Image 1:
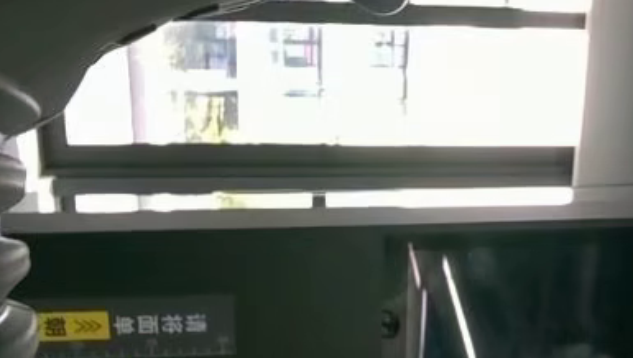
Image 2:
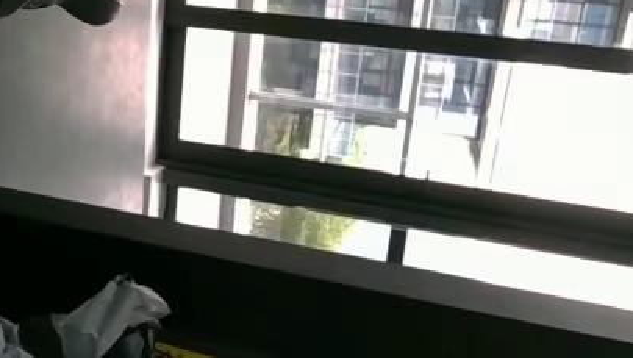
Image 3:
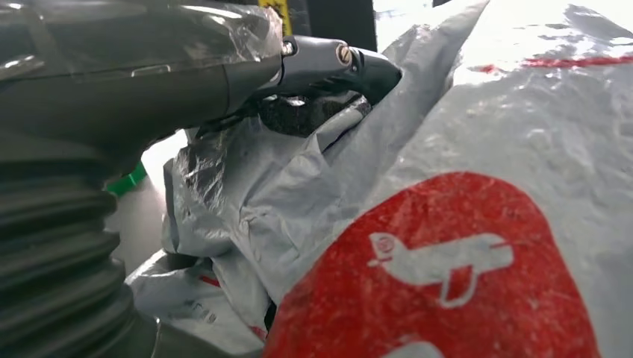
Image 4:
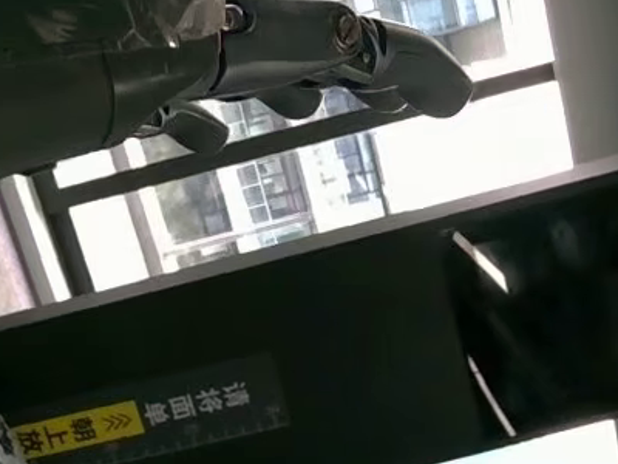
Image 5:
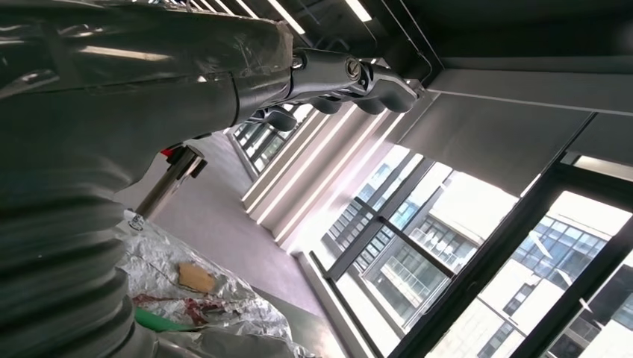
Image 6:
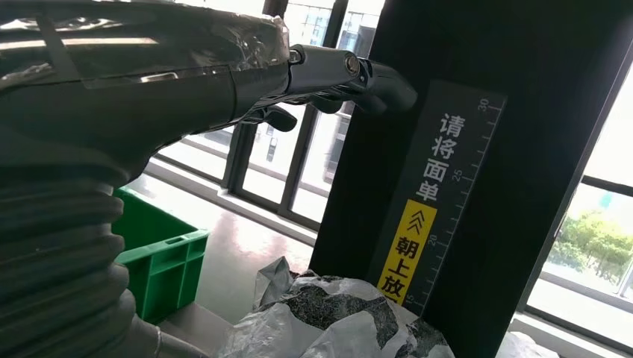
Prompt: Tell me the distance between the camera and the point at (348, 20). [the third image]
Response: About 10.8 inches from the camera.

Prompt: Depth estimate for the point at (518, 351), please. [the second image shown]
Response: The point at (518, 351) sits about 14.4 inches away.

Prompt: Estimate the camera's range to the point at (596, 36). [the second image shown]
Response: The point at (596, 36) sits about 100.7 inches away.

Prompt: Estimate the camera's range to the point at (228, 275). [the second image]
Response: The camera is 15.3 inches from the point at (228, 275).

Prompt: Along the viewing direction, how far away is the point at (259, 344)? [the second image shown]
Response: It's roughly 15.6 inches from the lens.

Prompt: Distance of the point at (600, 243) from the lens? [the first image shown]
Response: Its depth is about 20.4 inches.

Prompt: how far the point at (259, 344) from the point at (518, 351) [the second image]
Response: roughly 5.2 inches

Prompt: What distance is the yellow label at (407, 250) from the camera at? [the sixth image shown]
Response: About 9.9 inches.

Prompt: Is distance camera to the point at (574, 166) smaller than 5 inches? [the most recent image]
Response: no

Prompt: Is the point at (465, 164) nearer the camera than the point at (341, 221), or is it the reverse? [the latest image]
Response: The point at (465, 164) is the nearer one.

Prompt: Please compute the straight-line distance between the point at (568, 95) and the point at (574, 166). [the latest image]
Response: My estimate is 1.8 inches.

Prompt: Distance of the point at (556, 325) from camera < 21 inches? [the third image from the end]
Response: yes

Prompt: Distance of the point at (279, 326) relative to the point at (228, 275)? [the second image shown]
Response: ~1.5 inches

